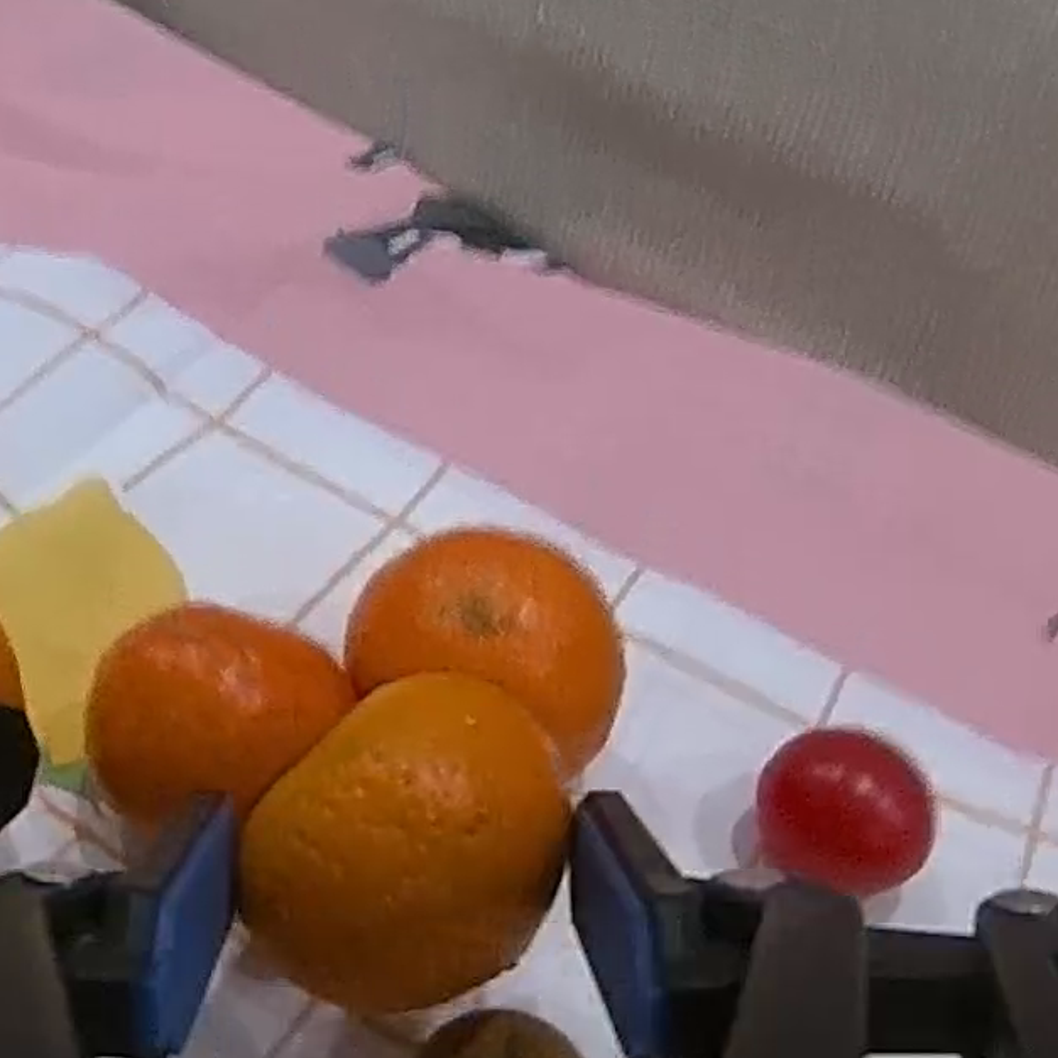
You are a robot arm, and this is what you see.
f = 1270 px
From the camera's angle, does the red fruit located at (844,812) head right if it's pushed away from the yellow fruit located at (403,864)?
=> yes
If the arm carries something sideways from the red fruit located at (844,812) to the yellow fruit located at (403,864), which direction does it move across the picture, left or right?
=> left
